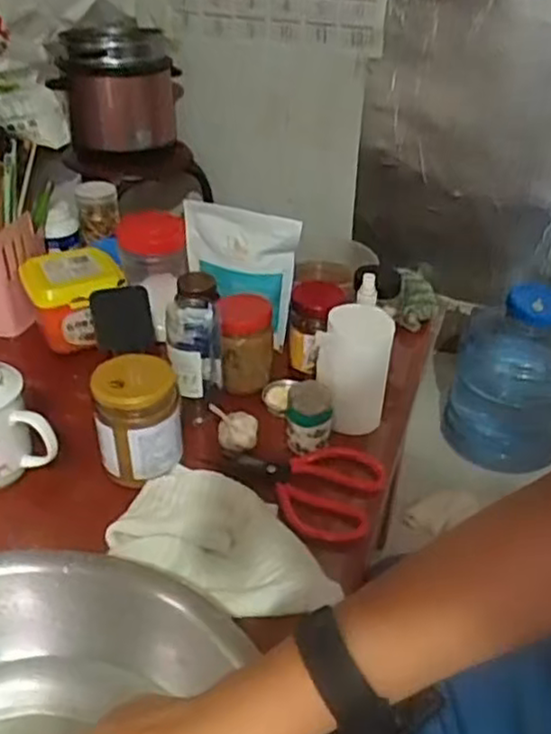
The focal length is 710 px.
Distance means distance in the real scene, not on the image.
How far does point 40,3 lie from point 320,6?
0.559m

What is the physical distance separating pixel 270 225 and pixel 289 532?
36.8 cm

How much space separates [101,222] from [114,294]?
255mm

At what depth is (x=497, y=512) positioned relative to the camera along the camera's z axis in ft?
1.139

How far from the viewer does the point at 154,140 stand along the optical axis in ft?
5.005

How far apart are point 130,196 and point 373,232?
1.858 ft

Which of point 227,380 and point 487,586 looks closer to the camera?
point 487,586

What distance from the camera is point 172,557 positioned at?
60.9 centimetres

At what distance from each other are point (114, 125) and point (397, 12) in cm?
62.6

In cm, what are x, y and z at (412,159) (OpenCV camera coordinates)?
(31.6, -47.6, 161.8)

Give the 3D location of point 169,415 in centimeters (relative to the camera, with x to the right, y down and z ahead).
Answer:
(-10.1, 4.7, 68.5)

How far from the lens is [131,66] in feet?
4.752

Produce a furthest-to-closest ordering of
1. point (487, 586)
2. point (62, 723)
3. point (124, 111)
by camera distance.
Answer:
point (124, 111)
point (62, 723)
point (487, 586)

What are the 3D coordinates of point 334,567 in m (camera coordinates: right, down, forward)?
(0.054, 0.182, 0.638)

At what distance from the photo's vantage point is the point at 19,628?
530 mm

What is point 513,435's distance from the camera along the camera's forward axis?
1.401m

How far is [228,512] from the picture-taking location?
2.081 feet

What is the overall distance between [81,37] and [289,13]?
1.424 feet

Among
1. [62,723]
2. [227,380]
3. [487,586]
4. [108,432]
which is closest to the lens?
[487,586]

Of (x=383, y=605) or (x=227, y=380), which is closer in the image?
(x=383, y=605)

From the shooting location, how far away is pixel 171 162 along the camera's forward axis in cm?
160.2

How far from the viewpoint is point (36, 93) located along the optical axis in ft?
4.958
